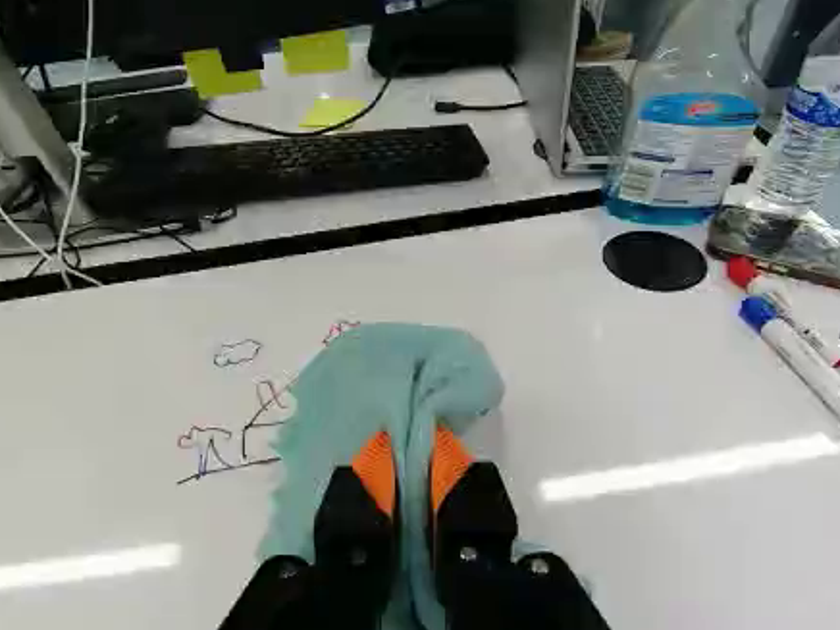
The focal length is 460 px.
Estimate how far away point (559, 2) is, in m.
0.435
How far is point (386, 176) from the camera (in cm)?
51.5
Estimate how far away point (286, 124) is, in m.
0.653
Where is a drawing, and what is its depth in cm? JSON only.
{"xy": [234, 353], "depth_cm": 38.9}
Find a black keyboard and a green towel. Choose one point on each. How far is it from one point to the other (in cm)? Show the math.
Black keyboard: at (174, 185), depth ≈ 50.1 cm
Green towel: at (397, 378), depth ≈ 20.4 cm
Offset across the image ≈ 32.6 cm
Depth offset = 50.1 - 20.4 = 29.7 cm
Distance = √(offset across the image² + depth offset²) = √(32.6² + 29.7²) = 44.1 cm
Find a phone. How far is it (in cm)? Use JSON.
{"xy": [808, 249], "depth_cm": 40.9}
